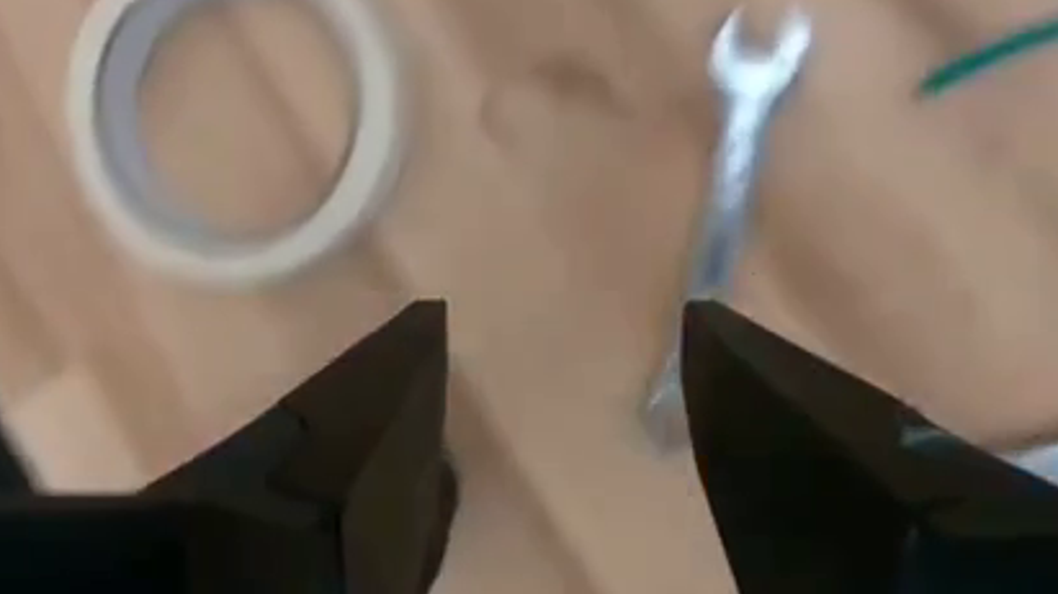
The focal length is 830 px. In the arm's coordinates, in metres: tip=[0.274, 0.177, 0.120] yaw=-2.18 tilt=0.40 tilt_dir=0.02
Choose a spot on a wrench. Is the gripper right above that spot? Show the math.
Wrench: pixel (727, 204)
Going straight down, the gripper lands at: (631, 231)
Gap right in the picture ~ 0.026 m
Gap up in the picture ~ 0.008 m
Picture right, in the arm's axes = (cos(yaw), sin(yaw)) = (cos(-2.18), sin(-2.18)) = (-0.572, -0.820)
Picture up, in the arm's axes = (-sin(yaw), cos(yaw)) = (0.820, -0.572)
Move = gap right * picture right + gap up * picture up = 0.026 * (-0.572, -0.820) + 0.008 * (0.820, -0.572) = (-0.008, -0.026) m
Target = tip + move = (0.274, 0.177) + (-0.008, -0.026) = (0.266, 0.151) m
Distance to move = sqrt((-0.008)**2 + (-0.026)**2) = 0.027 m
Lined up (within 0.02 m)? 0.027 >= 0.02, so no
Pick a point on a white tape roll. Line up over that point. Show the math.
White tape roll: pixel (238, 101)
Going straight down, the gripper lands at: (631, 231)
Gap right in the picture ~ -0.117 m
Gap up in the picture ~ 0.037 m
Picture right, in the arm's axes = (cos(yaw), sin(yaw)) = (cos(-2.18), sin(-2.18)) = (-0.572, -0.820)
Picture up, in the arm's axes = (-sin(yaw), cos(yaw)) = (0.820, -0.572)
Move = gap right * picture right + gap up * picture up = -0.117 * (-0.572, -0.820) + 0.037 * (0.820, -0.572) = (0.097, 0.075) m
Target = tip + move = (0.274, 0.177) + (0.097, 0.075) = (0.371, 0.252) m
Distance to move = sqrt(0.097**2 + 0.075**2) = 0.123 m
Already lined up (within 0.02 m)? 0.123 >= 0.02, so no
